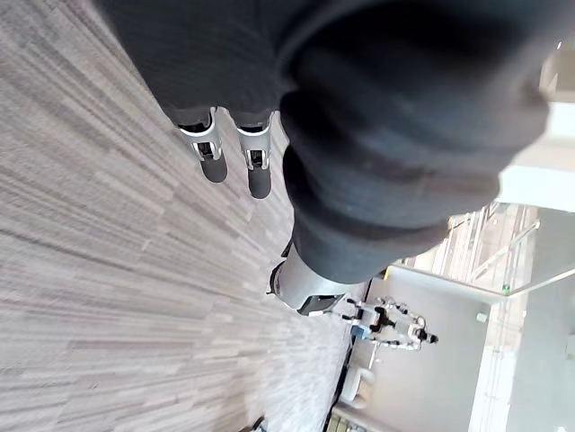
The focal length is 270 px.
the camera and the surface at 477,68 less than 0.09 meters apart? Format: JSON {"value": true}
At what distance from the camera does the surface at 154,16 appear (m)? A rough figure will do. Format: JSON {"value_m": 0.06}
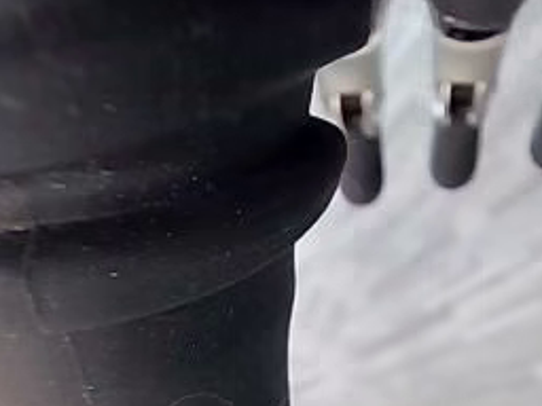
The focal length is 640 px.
the camera and the surface at 490,347 less than 0.52 meters apart? Format: JSON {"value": false}
At what distance from the camera does the surface at 276,339 appear (m)? A rough figure will do. Format: JSON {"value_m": 0.10}
